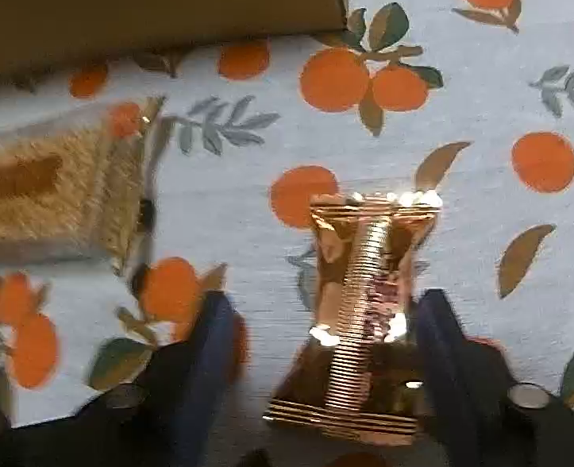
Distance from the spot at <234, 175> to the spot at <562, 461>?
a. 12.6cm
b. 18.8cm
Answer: a
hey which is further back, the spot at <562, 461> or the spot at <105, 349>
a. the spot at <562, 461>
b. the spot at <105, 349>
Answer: b
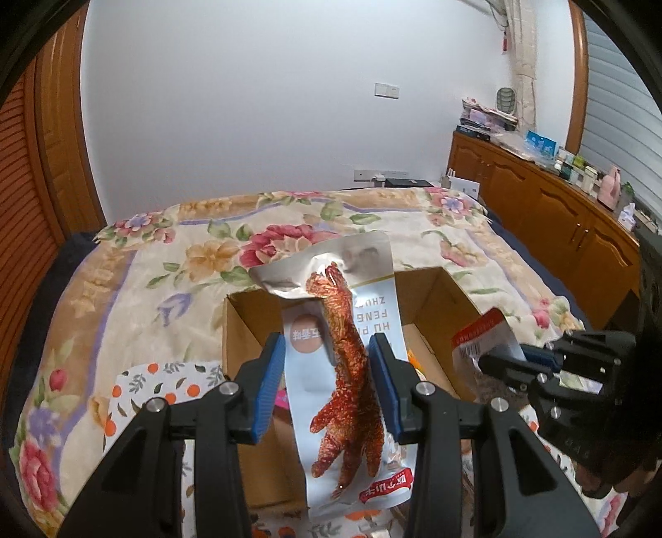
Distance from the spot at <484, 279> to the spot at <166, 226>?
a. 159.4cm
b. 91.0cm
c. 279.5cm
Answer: b
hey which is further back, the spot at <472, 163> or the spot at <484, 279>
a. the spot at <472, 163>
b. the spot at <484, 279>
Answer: a
